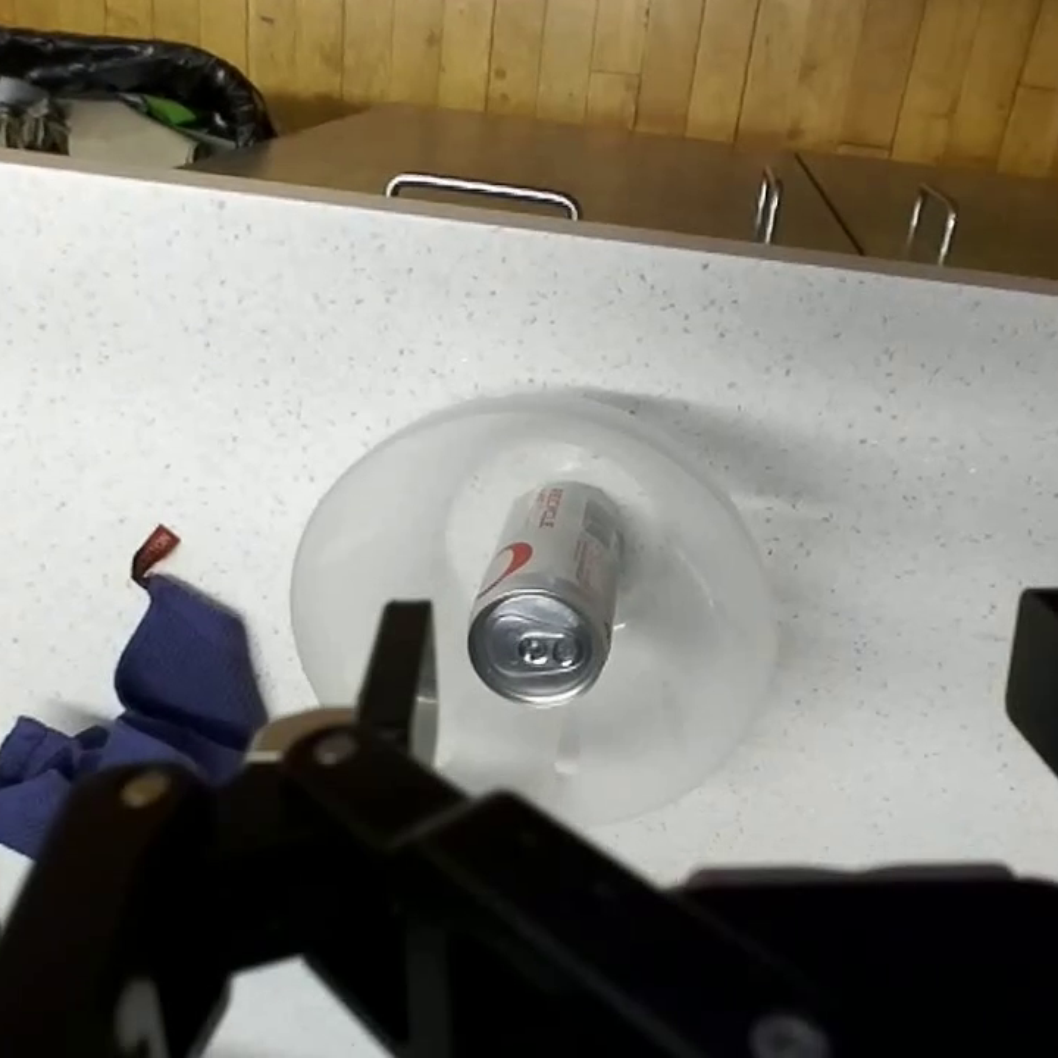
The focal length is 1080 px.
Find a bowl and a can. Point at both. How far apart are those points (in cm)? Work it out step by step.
Bowl: at (691, 704), depth ≈ 48.0 cm
Can: at (541, 612), depth ≈ 41.6 cm
Difference in the image plane ≈ 8.2 cm
Depth difference = 48.0 - 41.6 = 6.4 cm
Total distance = √(difference in the image plane² + depth difference²) = √(8.2² + 6.4²) = 10.4 cm
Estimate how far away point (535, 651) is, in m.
0.42
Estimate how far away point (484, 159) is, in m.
1.03
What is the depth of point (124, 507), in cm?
53.8
